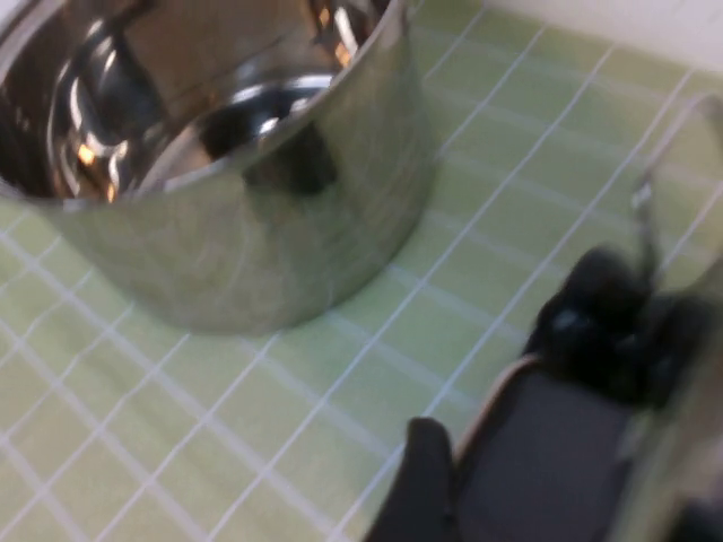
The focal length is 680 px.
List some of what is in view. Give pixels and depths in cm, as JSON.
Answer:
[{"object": "pot", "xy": [215, 148], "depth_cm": 45.0}]

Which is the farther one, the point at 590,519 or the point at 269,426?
the point at 269,426

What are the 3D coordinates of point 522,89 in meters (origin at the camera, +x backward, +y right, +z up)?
(-0.405, 0.096, 0.115)

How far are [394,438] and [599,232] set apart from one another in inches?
5.64

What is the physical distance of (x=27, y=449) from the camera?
0.38 m

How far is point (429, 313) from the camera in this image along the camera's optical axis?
34.5cm

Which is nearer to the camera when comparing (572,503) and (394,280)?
(572,503)

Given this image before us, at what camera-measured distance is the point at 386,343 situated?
34.4 centimetres

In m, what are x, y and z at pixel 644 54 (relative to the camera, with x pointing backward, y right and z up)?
(-0.390, 0.161, 0.131)

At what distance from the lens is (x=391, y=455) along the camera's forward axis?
12.32 inches

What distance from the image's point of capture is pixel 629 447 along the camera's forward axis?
285 mm

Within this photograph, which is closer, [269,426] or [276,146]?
[276,146]

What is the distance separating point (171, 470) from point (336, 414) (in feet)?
0.29

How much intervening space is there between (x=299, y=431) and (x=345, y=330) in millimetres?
57

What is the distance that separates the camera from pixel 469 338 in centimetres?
33.2

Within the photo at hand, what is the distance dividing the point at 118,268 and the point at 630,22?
0.32 m

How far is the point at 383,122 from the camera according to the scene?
12.69 inches

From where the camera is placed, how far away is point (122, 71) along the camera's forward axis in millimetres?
421
